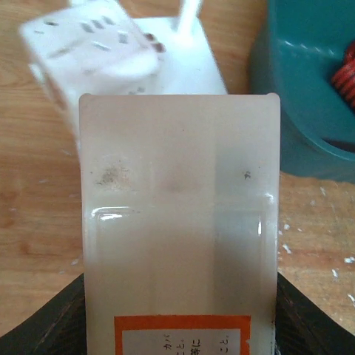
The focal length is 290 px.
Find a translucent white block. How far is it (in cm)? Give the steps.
Position in the image: (179, 186)
Edge pixels: (82, 224), (277, 224)
Span in the image = 277 - 82 = 195 px
Physical span ≈ 4.8 cm
Depth = focal length * physical span / span in the image = 290 * 4.8 / 195 = 7.1 cm
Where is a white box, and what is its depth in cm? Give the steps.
Position in the image: (179, 208)
Edge pixels: (82, 224), (277, 224)
Span in the image = 277 - 82 = 195 px
Physical span ≈ 4.8 cm
Depth = focal length * physical span / span in the image = 290 * 4.8 / 195 = 7.1 cm
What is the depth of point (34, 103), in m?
0.211
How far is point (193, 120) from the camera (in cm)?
7.1
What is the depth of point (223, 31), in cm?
27.2
